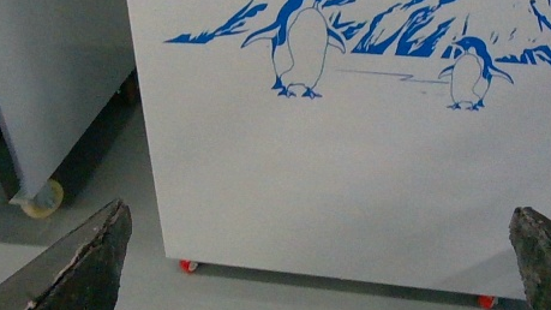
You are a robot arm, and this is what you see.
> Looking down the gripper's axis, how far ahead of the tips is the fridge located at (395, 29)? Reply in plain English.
Along the gripper's pointing direction, the fridge located at (395, 29) lies ahead of the fingertips by 34.1 cm.
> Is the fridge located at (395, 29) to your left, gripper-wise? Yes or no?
no
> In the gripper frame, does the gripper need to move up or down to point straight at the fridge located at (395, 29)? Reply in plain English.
To aim directly at the fridge located at (395, 29), the end effector must shift, in its own frame, down.
